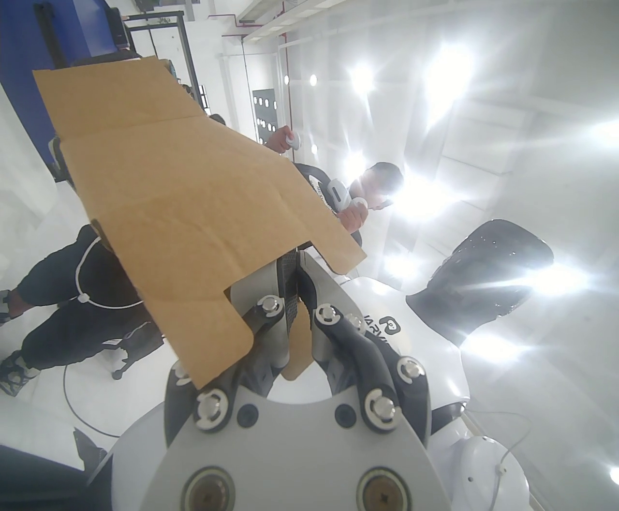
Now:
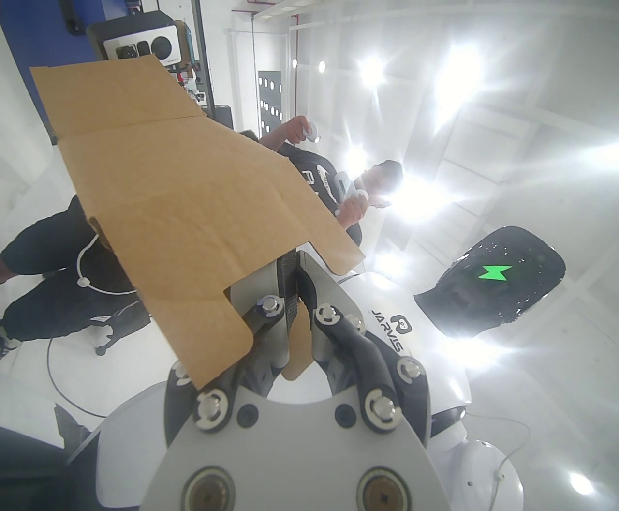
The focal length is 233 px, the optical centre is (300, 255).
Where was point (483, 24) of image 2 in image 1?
[467, 20]
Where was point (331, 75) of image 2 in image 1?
[323, 87]
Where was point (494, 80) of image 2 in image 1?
[486, 75]
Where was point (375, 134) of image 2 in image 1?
[372, 139]
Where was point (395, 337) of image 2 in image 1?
[384, 337]
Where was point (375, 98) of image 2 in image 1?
[366, 105]
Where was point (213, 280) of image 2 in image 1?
moved
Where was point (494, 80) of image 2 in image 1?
[486, 76]
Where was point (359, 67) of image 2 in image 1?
[350, 76]
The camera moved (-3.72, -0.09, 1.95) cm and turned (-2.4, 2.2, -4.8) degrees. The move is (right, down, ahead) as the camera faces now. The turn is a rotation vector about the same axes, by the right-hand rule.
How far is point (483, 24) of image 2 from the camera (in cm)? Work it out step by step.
In image 1: (467, 20)
Lens distortion: too large to triangulate
Depth ≈ 303.9 cm
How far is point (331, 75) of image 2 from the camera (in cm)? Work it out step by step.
In image 1: (323, 87)
Lens distortion: too large to triangulate
Depth ≈ 579.3 cm
